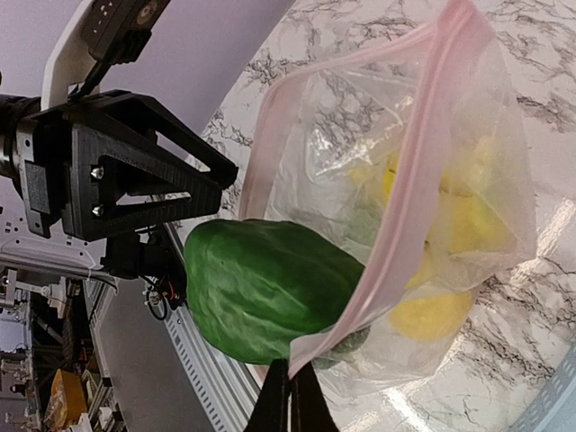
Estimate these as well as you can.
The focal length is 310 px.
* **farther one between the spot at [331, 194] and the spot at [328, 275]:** spot at [331, 194]
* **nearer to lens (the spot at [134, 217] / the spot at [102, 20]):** spot at [102, 20]
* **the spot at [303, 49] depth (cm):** 47.4
